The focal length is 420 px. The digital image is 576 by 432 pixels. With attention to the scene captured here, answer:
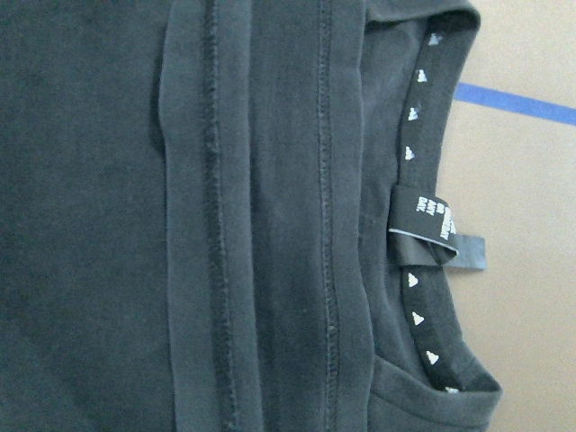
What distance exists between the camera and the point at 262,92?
171 mm

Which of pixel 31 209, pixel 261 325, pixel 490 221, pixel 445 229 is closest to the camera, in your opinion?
pixel 31 209

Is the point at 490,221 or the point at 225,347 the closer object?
the point at 225,347

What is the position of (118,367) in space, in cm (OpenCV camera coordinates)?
(-6.0, 5.4, 14.6)

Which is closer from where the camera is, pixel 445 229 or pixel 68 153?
pixel 68 153

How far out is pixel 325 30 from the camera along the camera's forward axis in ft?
0.60

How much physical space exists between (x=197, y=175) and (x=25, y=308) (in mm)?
72

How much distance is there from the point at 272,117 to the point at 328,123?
25 millimetres

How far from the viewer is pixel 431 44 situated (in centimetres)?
20.6

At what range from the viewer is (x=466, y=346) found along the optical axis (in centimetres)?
19.8

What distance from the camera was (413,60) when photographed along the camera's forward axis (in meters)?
0.20

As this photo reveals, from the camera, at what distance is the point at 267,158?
17.0 centimetres

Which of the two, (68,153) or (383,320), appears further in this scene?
(383,320)

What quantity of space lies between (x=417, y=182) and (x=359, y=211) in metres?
0.03

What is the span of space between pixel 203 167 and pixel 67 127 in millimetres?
49

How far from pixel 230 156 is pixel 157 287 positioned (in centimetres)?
5.5

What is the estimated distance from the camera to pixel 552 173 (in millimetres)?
231

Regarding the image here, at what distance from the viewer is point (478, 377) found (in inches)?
7.72

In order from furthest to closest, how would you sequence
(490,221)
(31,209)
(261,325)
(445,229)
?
(490,221), (445,229), (261,325), (31,209)

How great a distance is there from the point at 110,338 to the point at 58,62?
9.9 cm

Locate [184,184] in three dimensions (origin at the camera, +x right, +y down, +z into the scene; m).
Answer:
(-0.039, -0.011, 0.154)

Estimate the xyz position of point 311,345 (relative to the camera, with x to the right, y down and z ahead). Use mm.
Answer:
(9, 53, 169)

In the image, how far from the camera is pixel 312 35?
18.1cm
